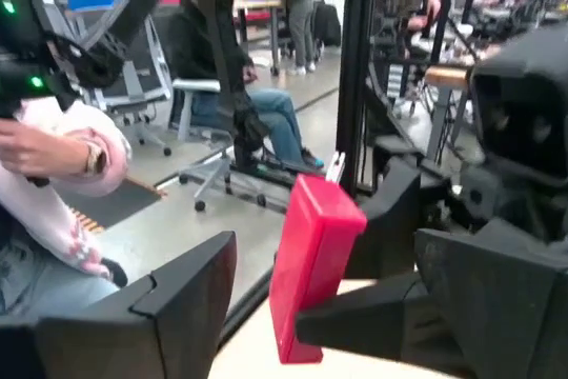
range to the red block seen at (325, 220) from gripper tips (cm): 0.9
